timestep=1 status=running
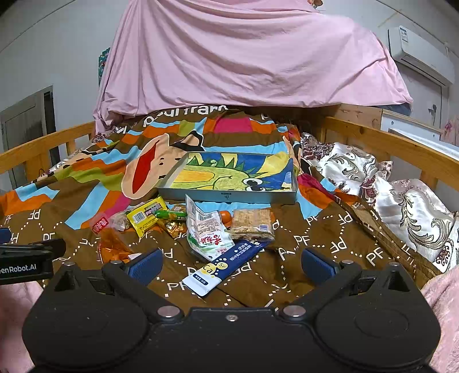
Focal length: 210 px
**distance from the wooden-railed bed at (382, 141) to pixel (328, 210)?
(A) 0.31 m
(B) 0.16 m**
(A) 0.31 m

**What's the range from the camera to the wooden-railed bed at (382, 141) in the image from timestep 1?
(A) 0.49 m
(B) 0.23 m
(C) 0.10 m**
(A) 0.49 m

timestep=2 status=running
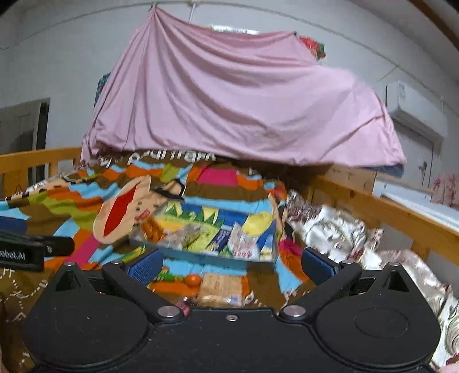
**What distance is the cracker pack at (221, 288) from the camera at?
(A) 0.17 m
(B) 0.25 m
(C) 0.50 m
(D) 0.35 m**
(D) 0.35 m

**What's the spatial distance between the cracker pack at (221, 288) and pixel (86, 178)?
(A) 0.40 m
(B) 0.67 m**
(B) 0.67 m

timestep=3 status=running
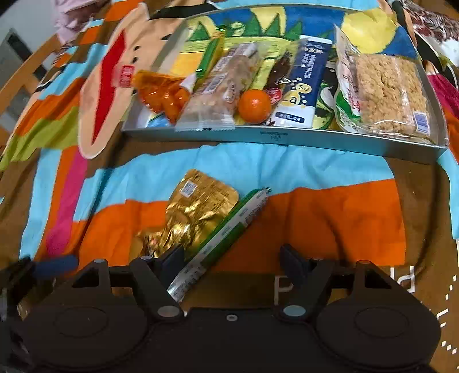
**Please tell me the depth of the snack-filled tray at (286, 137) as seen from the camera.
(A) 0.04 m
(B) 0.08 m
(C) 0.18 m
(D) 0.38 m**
(C) 0.18 m

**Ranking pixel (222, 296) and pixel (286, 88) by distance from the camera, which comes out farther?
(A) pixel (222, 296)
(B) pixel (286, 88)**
(B) pixel (286, 88)

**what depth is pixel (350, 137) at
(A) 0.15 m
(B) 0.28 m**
(A) 0.15 m

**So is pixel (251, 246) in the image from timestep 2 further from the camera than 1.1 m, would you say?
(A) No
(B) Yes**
(A) No

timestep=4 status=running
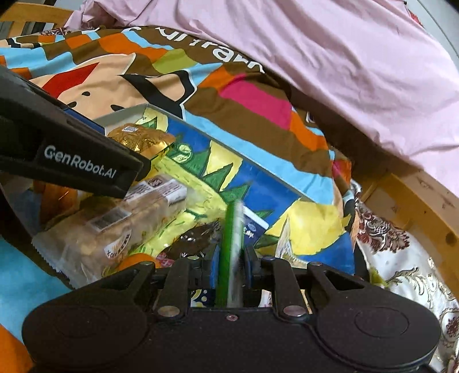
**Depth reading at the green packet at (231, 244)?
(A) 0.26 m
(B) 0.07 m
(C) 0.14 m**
(C) 0.14 m

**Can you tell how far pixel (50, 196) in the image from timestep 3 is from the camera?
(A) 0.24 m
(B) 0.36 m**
(A) 0.24 m

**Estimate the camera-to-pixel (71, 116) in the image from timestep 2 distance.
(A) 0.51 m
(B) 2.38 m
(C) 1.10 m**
(C) 1.10 m

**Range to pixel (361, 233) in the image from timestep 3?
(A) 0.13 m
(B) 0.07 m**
(A) 0.13 m

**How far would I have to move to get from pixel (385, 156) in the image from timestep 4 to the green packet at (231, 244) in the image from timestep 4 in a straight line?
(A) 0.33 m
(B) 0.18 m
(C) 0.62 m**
(C) 0.62 m

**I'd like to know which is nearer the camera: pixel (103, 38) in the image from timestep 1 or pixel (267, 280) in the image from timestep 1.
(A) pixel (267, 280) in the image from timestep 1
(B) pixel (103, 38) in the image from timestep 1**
(A) pixel (267, 280) in the image from timestep 1

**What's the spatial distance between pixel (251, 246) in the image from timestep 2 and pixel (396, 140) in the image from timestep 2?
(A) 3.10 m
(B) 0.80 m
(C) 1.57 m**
(B) 0.80 m

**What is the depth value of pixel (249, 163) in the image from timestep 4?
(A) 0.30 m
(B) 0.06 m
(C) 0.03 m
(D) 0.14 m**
(A) 0.30 m

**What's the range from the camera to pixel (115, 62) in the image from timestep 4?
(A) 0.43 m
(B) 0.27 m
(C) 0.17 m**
(B) 0.27 m

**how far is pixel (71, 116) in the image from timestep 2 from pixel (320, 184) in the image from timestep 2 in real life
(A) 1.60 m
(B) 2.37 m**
(A) 1.60 m

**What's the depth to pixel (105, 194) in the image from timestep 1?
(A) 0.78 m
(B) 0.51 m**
(B) 0.51 m

